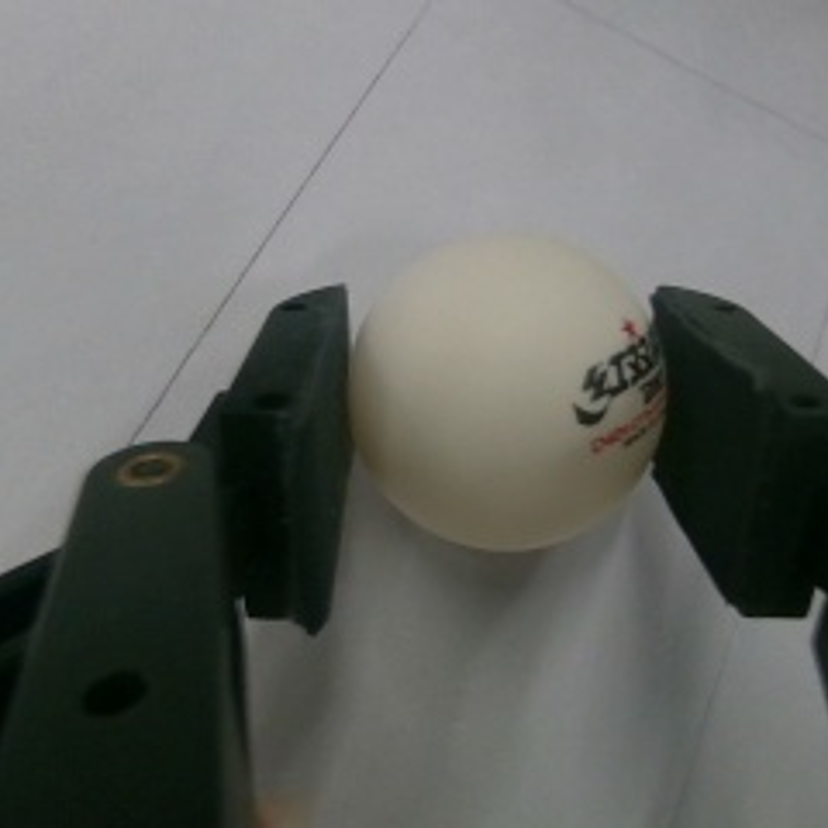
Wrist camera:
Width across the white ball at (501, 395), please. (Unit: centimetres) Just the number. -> 3.4
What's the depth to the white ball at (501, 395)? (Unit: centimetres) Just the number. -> 7.1
